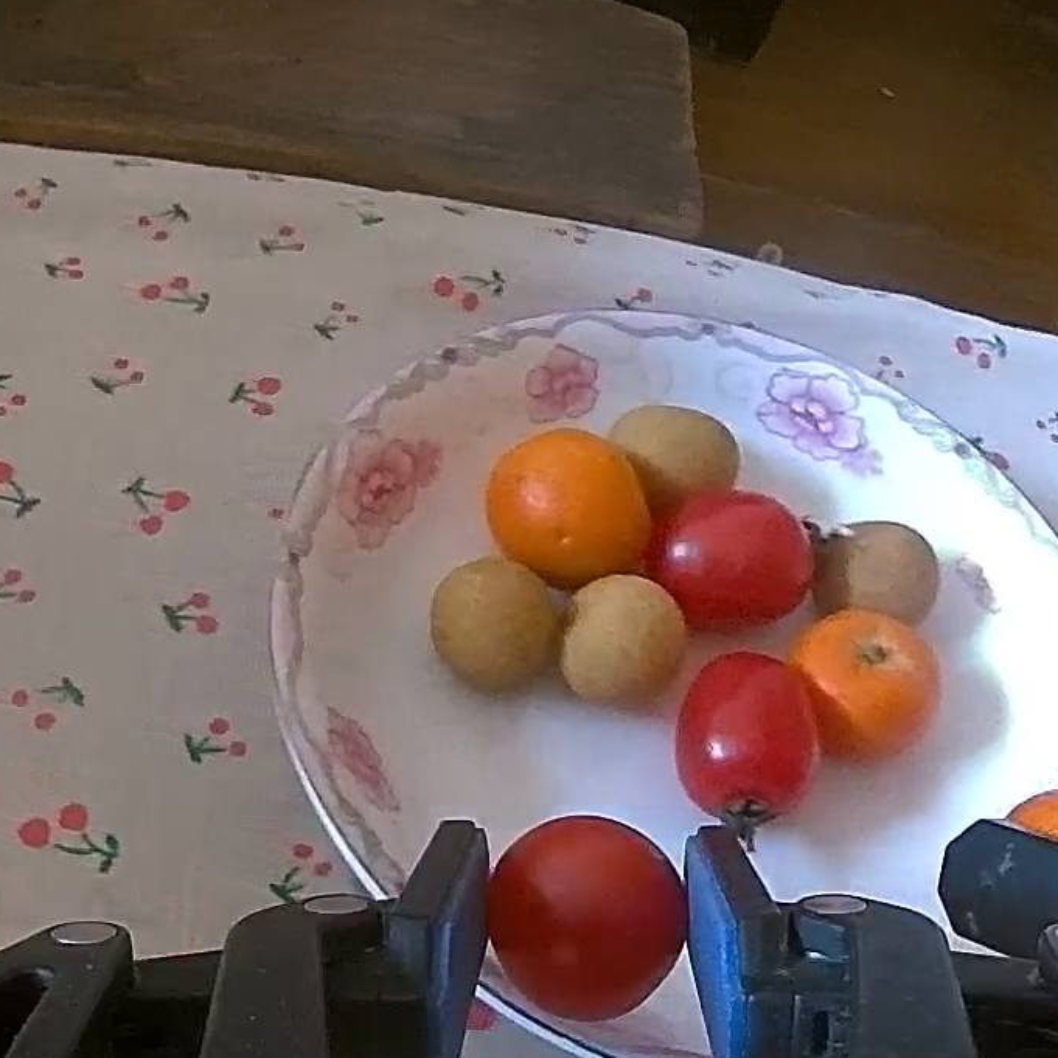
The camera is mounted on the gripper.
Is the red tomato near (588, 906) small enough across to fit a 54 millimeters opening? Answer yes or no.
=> Yes.
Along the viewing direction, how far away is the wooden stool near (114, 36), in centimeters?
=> About 34 centimeters from the camera.
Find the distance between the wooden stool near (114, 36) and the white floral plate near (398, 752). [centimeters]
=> I get 29 centimeters.
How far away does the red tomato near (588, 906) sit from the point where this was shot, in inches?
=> Roughly 6 inches from the viewpoint.
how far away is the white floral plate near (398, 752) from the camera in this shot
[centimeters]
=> About 21 centimeters.
